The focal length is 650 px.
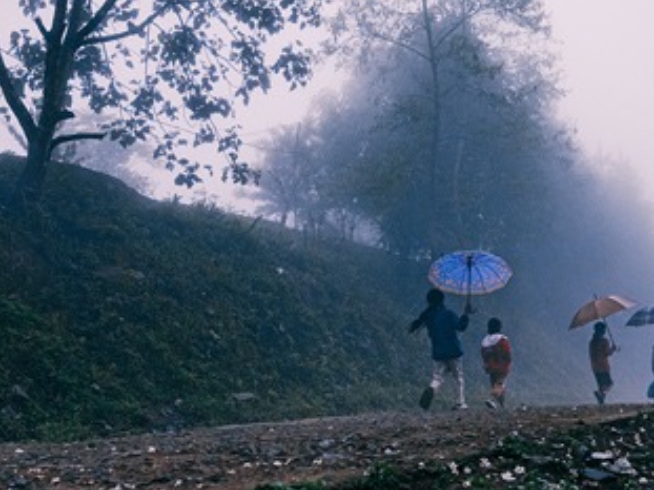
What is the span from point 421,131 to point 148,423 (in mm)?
27331

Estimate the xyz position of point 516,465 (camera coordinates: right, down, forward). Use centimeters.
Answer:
(185, 216, 596)

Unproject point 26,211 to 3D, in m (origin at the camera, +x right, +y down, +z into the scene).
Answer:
(-8.14, -0.69, 18.63)

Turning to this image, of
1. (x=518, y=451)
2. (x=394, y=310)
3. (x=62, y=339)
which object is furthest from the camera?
(x=394, y=310)

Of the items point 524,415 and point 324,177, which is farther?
point 324,177

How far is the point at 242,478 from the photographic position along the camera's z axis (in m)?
5.59

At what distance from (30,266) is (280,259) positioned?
1063 cm

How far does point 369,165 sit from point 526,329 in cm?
1450

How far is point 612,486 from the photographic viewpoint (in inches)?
223

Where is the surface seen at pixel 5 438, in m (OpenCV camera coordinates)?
(-5.75, 3.54, 11.46)

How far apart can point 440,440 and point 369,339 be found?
1798 cm

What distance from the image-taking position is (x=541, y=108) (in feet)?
147

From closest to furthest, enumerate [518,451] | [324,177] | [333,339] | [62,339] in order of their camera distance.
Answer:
[518,451] → [62,339] → [333,339] → [324,177]

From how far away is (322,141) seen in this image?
4493cm

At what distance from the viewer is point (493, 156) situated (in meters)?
38.9

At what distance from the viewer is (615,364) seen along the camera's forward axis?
177 ft

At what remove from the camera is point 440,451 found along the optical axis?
259 inches

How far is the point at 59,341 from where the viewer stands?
14892 millimetres

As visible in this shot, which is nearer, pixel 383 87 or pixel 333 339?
pixel 333 339

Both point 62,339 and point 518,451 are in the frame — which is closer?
point 518,451

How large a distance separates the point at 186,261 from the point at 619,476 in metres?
17.2

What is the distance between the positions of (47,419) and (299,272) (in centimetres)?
1464

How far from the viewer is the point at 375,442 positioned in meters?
7.59
